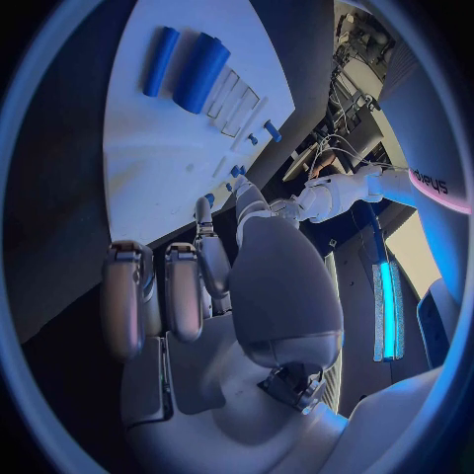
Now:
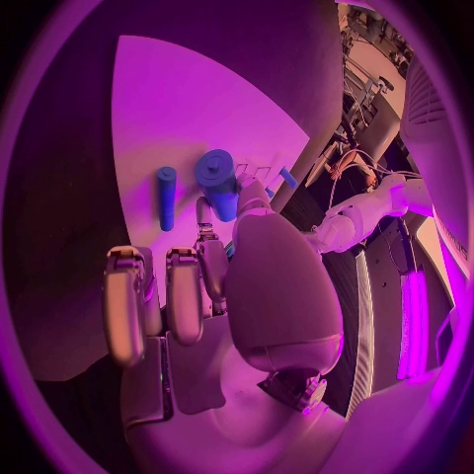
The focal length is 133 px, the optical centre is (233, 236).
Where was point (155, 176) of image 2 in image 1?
[160, 33]
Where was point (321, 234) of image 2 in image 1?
[300, 200]
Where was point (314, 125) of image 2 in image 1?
[300, 97]
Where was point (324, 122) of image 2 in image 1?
[310, 102]
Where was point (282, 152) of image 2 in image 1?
[270, 102]
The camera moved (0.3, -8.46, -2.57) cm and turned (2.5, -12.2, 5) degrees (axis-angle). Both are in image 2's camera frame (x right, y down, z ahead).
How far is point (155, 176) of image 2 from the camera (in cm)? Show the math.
In image 1: (160, 33)
Lens distortion: too large to triangulate
Depth by eye ≈ 8.9 cm
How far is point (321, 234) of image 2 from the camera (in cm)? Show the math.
In image 1: (300, 200)
Lens distortion: too large to triangulate
Depth by eye ≈ 33.1 cm
